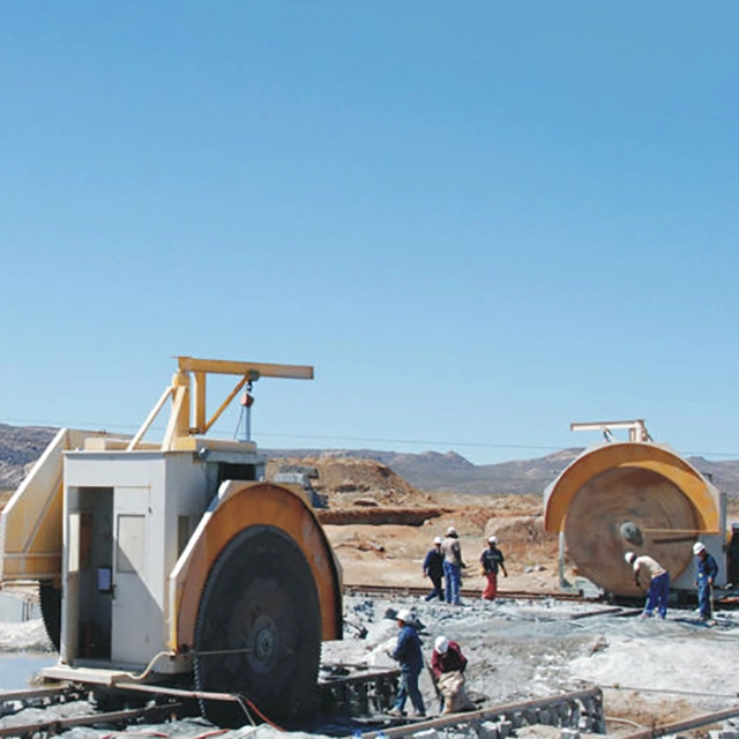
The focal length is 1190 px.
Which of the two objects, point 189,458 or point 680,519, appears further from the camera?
point 680,519

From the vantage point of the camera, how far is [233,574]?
1051cm

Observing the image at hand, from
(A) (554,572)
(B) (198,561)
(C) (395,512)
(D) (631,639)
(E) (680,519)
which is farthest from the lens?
(C) (395,512)

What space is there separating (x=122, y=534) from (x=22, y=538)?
1.02 m

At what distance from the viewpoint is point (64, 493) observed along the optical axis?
36.0 ft

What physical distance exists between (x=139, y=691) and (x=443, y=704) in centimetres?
352

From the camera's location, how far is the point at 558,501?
2141 centimetres

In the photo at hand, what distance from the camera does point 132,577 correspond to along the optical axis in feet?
34.2

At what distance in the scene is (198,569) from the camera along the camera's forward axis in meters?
10.1

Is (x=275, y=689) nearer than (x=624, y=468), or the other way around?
(x=275, y=689)

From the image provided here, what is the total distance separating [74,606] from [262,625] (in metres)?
1.74

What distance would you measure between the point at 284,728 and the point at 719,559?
11.6 meters

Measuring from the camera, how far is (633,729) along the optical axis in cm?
1312

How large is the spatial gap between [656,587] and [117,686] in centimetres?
1112

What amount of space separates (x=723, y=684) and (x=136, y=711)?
7.86 m

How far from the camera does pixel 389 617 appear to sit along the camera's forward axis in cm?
1852

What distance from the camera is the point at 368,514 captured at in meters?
51.1

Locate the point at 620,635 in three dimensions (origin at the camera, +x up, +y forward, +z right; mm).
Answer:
(-3787, 16891, 3573)

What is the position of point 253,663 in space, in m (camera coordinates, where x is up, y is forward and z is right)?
(-2.65, 10.70, -1.05)

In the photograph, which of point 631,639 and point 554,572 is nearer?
point 631,639

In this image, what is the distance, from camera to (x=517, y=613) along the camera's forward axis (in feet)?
65.2

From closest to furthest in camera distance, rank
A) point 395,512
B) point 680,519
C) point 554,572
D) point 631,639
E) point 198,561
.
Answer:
point 198,561, point 631,639, point 680,519, point 554,572, point 395,512

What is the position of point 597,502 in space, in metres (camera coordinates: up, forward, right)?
(-2.37, 21.08, 4.05)
